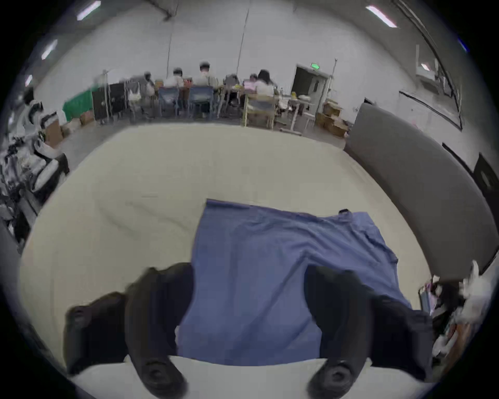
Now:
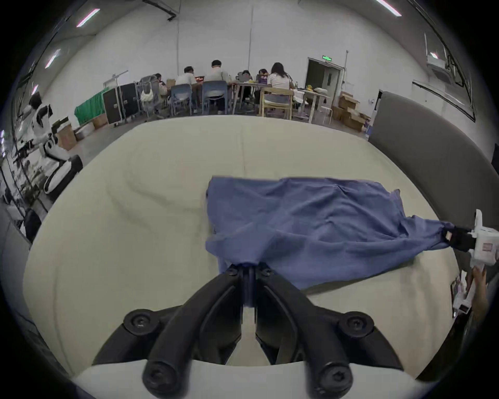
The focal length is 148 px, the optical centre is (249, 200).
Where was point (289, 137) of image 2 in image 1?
[263, 149]
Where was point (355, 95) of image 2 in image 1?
[340, 103]
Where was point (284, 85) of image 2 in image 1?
[269, 92]
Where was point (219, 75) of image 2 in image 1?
[206, 80]
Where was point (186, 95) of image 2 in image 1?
[172, 97]
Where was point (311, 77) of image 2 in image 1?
[298, 84]
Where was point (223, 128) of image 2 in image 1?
[203, 139]
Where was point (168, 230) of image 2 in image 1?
[150, 238]
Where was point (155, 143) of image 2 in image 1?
[138, 152]
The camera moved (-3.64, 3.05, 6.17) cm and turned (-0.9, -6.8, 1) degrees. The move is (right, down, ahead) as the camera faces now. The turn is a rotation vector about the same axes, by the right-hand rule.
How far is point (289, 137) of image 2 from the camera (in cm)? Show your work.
In image 1: (263, 149)
Lens distortion: too large to triangulate
Depth: about 67.4 cm
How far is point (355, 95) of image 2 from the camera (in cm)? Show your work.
In image 1: (340, 103)
Lens distortion: too large to triangulate
Depth: about 406.7 cm
